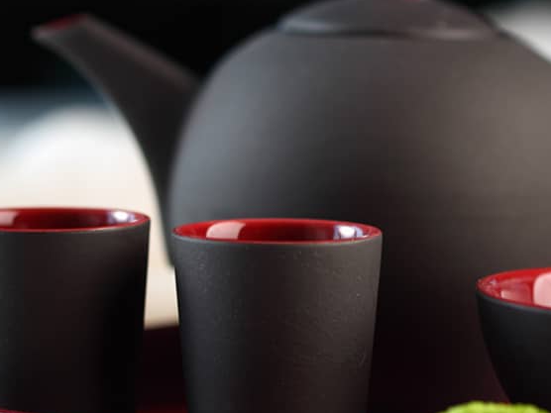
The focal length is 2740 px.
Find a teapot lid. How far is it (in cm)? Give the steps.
Location: (388, 2)
Edge pixels: (282, 17), (495, 28)
Size in the image = √((495 − 282)² + (28 − 17)²) = 213 px
Physical size ≈ 6.9 cm
Depth = focal length × physical size ÷ size in the image = 2740 × 6.9 ÷ 213 = 88.8 cm
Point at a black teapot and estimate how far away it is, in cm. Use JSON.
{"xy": [391, 151], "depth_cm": 84.4}
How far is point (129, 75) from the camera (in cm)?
92.5
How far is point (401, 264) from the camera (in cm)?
83.5
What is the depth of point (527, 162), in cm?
86.2
